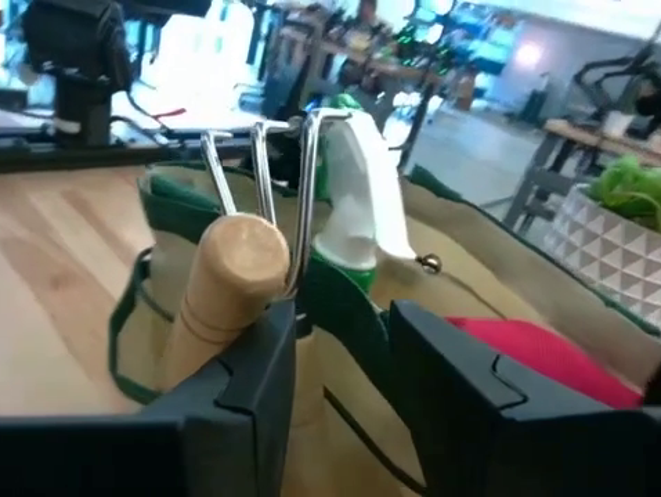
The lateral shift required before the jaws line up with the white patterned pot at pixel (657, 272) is 26.5cm to the right.
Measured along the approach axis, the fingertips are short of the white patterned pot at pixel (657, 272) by 22.6cm.
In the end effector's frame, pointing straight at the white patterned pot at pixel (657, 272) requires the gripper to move down.
